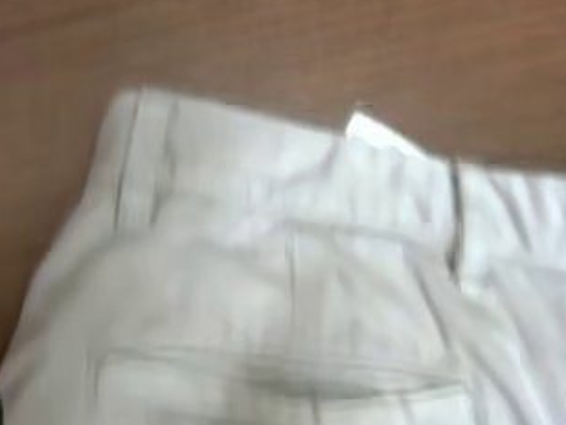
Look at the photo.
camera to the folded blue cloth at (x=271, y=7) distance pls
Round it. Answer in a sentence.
I can't find the folded blue cloth in this picture.
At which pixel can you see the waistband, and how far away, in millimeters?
(x=247, y=172), 249 mm
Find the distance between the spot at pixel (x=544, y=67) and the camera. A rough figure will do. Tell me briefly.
About 283 mm.
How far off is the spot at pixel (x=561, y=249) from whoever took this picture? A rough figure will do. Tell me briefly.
Close to 268 mm.
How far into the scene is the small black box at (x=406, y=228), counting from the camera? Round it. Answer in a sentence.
I'd need a view that shows the small black box, and this one doesn't.
